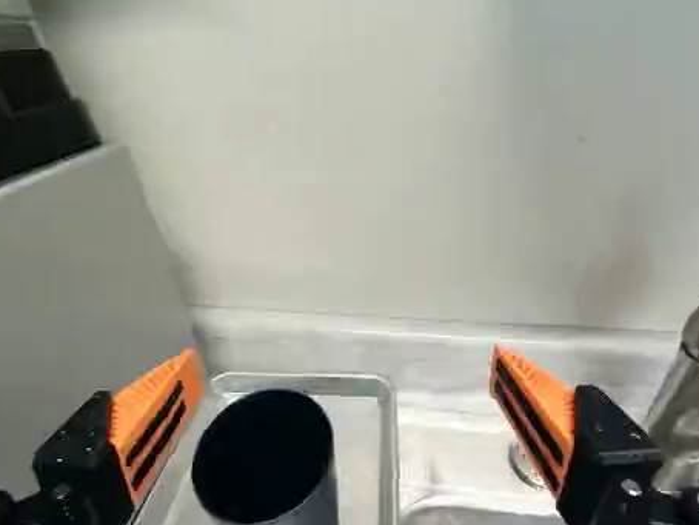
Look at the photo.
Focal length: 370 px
[request] Let me know the depth of pixel [667, 516]. In m, please. Number only.
[reply] 0.099
[request] distance from camera to the metal tray at [385, 505]? In m, please. Number only.
[reply] 0.338
[request] What's the z-distance of pixel [277, 187] from the camera? In m, please. Number only.
[reply] 0.382
[request] I'm trying to tell which is farther from the camera, pixel [448, 442] or pixel [567, 182].
[reply] pixel [448, 442]
[request] Less than 0.2 meters between the lens and pixel [127, 341]?
[reply] no
[request] Can you see whether pixel [279, 282] or pixel [324, 136] is farther from the camera?
[reply] pixel [279, 282]
[request] How far from the metal tray at [385, 505] is pixel [277, 187]? In m, please. Number only.
[reply] 0.327
[request] Measure the straight-line distance from pixel [127, 341] to pixel [324, 136]. In m, please. Number only.
[reply] 0.253
